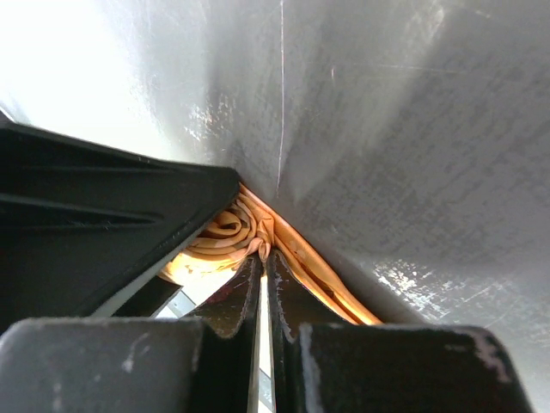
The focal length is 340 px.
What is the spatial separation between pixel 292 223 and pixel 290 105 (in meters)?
0.050

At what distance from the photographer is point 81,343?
32 mm

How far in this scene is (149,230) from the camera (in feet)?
0.355

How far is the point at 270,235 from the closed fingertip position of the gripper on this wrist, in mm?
19

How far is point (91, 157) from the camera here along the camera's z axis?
0.364ft

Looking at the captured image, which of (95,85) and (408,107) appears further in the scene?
(95,85)

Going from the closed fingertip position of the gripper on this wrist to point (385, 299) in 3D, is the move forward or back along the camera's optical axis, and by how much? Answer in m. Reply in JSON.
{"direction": "back", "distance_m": 0.030}

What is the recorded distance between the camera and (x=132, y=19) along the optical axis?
0.118 metres

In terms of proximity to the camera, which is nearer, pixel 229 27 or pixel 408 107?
pixel 408 107

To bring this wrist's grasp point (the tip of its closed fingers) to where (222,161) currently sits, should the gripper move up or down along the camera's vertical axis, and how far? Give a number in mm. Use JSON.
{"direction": "up", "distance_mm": 40}

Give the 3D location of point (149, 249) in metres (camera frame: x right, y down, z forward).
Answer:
(-0.039, 0.012, 0.104)

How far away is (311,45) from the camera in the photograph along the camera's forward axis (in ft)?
0.254

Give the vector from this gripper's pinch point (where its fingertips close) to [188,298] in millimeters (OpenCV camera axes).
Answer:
(-86, 73, 201)

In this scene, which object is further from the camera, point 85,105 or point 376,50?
point 85,105

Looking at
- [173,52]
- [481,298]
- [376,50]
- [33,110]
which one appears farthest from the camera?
[33,110]

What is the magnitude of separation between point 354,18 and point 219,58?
47 mm

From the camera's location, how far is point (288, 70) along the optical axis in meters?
0.086

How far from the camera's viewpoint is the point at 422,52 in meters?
0.063

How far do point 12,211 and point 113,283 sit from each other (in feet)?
0.112

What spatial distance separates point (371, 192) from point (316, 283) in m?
0.052

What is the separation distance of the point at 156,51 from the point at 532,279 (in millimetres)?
132

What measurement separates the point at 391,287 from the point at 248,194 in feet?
0.208

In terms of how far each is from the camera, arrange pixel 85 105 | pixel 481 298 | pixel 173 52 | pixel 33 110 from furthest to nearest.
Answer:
pixel 33 110 → pixel 85 105 → pixel 173 52 → pixel 481 298

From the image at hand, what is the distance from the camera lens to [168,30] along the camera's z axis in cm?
10.9

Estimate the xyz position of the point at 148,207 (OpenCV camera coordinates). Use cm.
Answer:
(-4.2, -0.1, 11.2)

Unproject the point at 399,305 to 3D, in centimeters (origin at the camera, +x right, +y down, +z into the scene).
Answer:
(4.3, 3.3, 11.6)

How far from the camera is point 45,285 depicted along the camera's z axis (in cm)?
8.8
